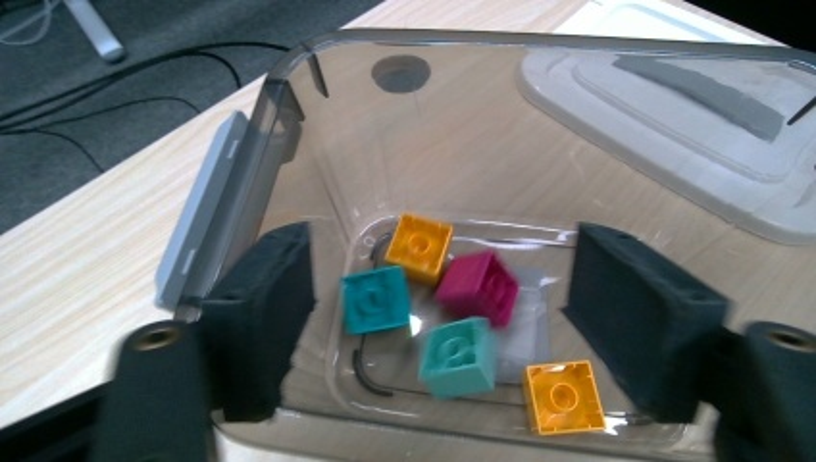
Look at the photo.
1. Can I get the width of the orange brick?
3.3 centimeters
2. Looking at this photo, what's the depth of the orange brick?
24.6 centimeters
